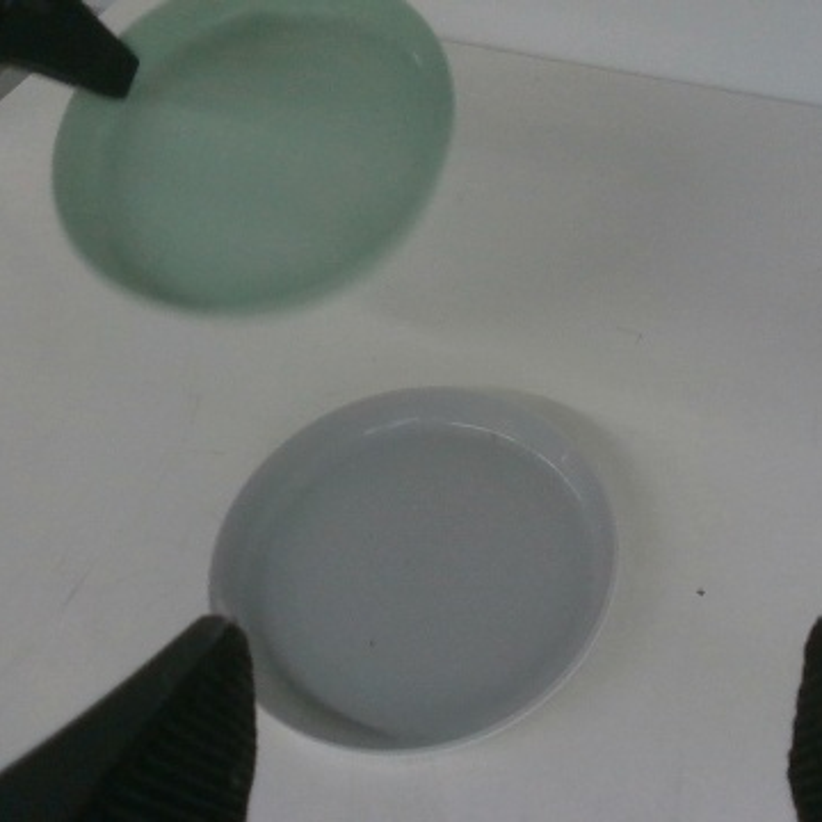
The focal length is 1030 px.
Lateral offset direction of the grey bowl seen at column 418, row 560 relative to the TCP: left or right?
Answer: Left, no doubt.
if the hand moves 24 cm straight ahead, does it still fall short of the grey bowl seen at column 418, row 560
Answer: Yep
